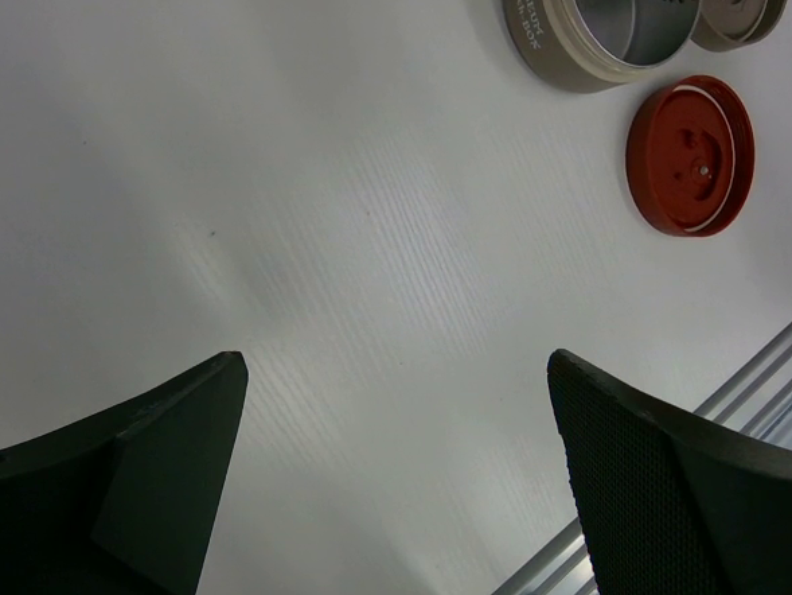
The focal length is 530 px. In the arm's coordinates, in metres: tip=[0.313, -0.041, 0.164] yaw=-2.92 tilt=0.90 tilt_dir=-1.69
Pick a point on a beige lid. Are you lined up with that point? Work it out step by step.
Beige lid: pixel (745, 7)
Going straight down, the gripper lands at: (290, 321)
Offset right in the picture ≈ 0.353 m
Offset up in the picture ≈ 0.230 m
Picture right, in the arm's axes = (cos(yaw), sin(yaw)) = (cos(-2.92), sin(-2.92)) = (-0.976, -0.220)
Picture up, in the arm's axes = (-sin(yaw), cos(yaw)) = (0.220, -0.976)
Move = offset right × picture right + offset up × picture up = 0.353 × (-0.976, -0.220) + 0.230 × (0.220, -0.976) = (-0.294, -0.302) m
New position = tip + move = (0.313, -0.041) + (-0.294, -0.302) = (0.019, -0.343) m
Distance to move = √((-0.294)² + (-0.302)²) = 0.421 m
Lined up (within 0.02 m)? 0.421 ≥ 0.02, so no
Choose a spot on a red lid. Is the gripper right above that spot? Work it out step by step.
Red lid: pixel (691, 144)
Going straight down, the gripper lands at: (290, 321)
Offset right in the picture ≈ 0.305 m
Offset up in the picture ≈ 0.122 m
Picture right, in the arm's axes = (cos(yaw), sin(yaw)) = (cos(-2.92), sin(-2.92)) = (-0.976, -0.220)
Picture up, in the arm's axes = (-sin(yaw), cos(yaw)) = (0.220, -0.976)
Move = offset right × picture right + offset up × picture up = 0.305 × (-0.976, -0.220) + 0.122 × (0.220, -0.976) = (-0.271, -0.186) m
New position = tip + move = (0.313, -0.041) + (-0.271, -0.186) = (0.042, -0.227) m
Distance to move = √((-0.271)² + (-0.186)²) = 0.329 m
Lined up (within 0.02 m)? 0.329 ≥ 0.02, so no
